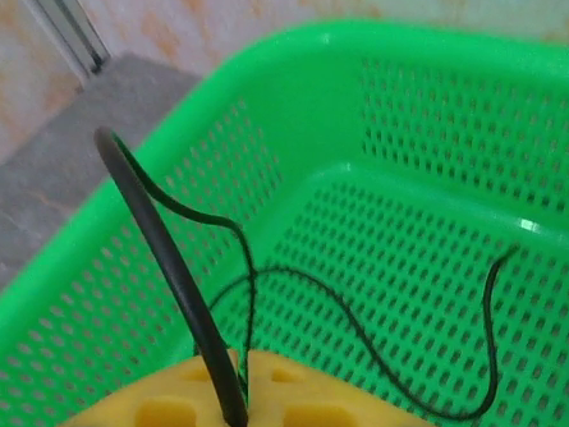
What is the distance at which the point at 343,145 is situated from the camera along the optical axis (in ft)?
1.071

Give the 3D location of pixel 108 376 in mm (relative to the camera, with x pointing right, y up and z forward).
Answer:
(-95, -87, 265)

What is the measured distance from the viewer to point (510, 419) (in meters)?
0.232

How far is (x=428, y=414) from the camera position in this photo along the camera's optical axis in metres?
0.241

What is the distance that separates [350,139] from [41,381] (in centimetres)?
22.3

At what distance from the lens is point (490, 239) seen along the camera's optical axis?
0.284 metres

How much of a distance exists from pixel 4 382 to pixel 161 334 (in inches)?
3.33

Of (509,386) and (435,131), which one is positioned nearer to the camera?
(509,386)

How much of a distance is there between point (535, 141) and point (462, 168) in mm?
44

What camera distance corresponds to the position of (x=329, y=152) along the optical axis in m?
0.331

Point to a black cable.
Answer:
(169,257)

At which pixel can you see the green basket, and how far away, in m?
[449,58], 0.249 m

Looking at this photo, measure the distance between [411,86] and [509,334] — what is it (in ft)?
0.443

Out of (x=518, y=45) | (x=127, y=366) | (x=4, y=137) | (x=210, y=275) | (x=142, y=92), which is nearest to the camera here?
(x=518, y=45)

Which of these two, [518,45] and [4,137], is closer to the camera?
[518,45]

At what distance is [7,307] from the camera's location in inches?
8.76

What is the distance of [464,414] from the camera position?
23.7 cm

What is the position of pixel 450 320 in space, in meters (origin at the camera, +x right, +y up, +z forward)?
(0.084, -0.054, 0.264)

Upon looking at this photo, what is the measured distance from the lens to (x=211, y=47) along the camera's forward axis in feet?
1.360
